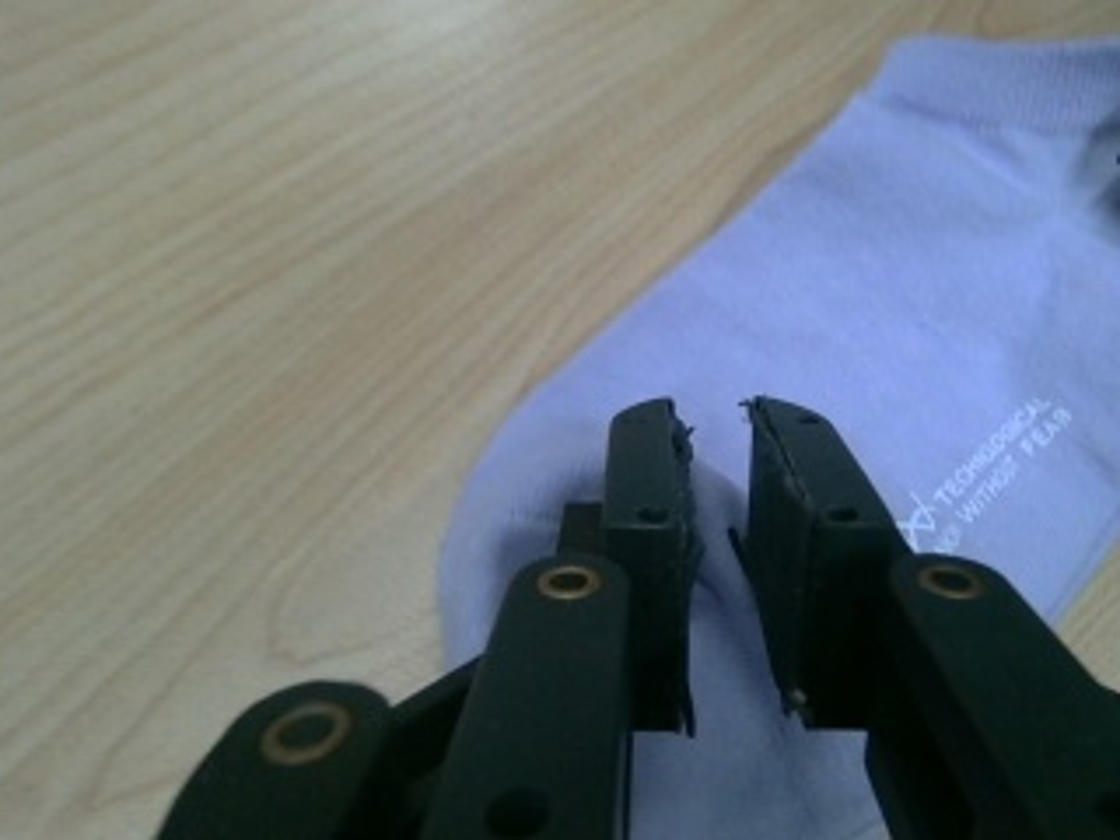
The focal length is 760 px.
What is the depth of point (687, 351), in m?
0.120
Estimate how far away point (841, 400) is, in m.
0.119
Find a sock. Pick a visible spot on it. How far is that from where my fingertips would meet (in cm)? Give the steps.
Where the fingertips would meet: pixel (698, 470), depth ~ 11.4 cm
Sock: pixel (939, 292), depth ~ 13.1 cm
Ahead = object depth - fingertip depth = 13.1 - 11.4 = 1.7 cm
Right of the fingertips ~ 4.3 cm
Down from the fingertips ~ -3.0 cm
Distance = sqrt(ahead**2 + right**2 + down**2) = sqrt(1.7**2 + 4.3**2 + (-3.0)**2) = 5.5 cm
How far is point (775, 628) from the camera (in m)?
0.082
